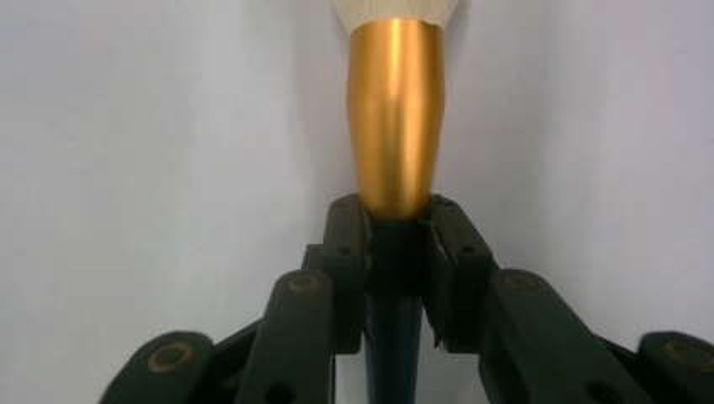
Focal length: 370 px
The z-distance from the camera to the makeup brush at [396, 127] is 0.080 metres.
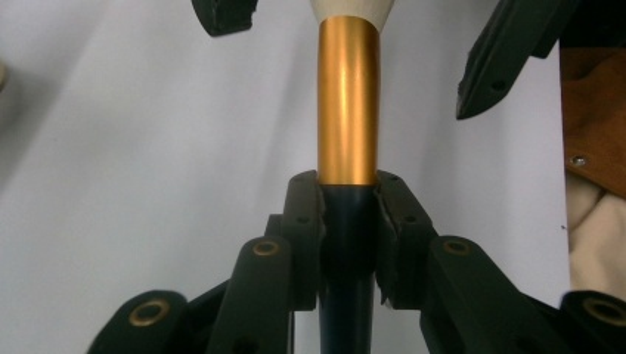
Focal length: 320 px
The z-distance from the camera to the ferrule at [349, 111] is 0.076 metres.
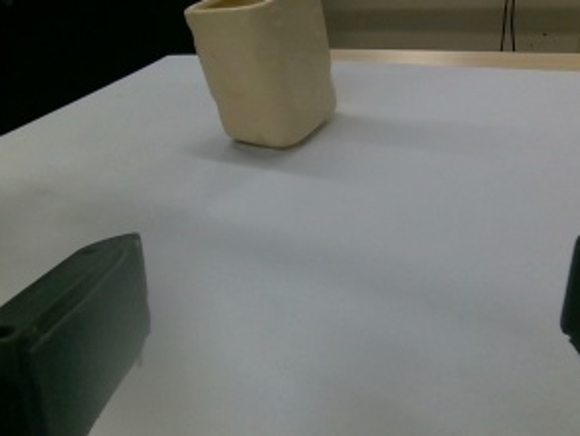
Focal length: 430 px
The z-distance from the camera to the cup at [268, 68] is 0.301 metres.
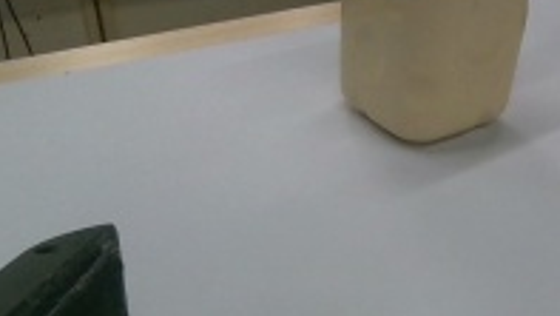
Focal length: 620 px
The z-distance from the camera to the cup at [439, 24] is 0.293 metres.
